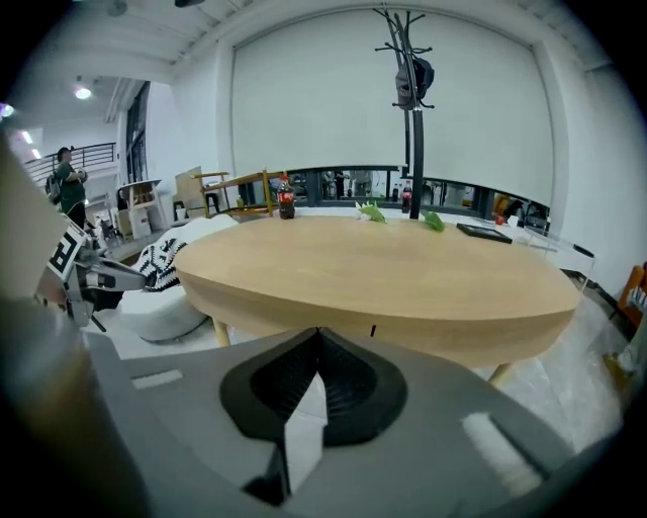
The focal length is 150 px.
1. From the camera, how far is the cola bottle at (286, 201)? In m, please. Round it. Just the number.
0.54
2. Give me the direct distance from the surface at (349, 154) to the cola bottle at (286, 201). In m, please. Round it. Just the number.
0.91
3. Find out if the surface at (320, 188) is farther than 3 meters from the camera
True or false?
false
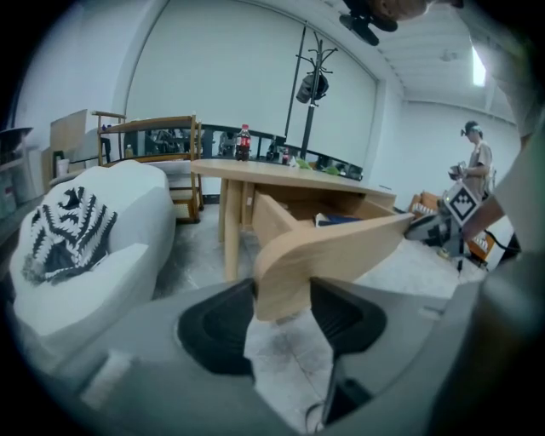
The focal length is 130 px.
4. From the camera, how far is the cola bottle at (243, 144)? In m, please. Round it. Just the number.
0.49
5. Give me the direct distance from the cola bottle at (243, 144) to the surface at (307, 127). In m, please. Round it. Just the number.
0.69
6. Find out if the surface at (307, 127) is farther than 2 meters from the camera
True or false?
false
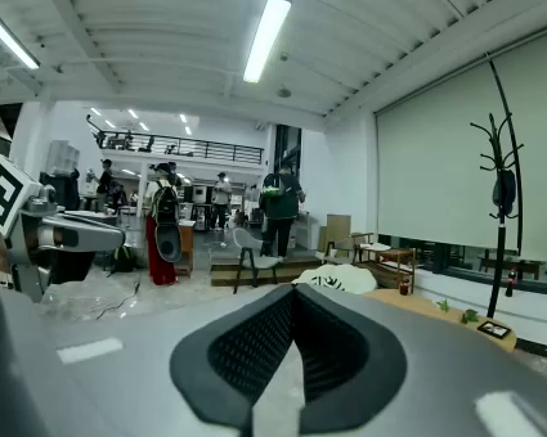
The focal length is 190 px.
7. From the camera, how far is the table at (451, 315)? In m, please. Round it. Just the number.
0.83
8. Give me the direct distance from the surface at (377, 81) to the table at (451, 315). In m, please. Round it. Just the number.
2.64
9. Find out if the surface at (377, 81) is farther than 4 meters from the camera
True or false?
false
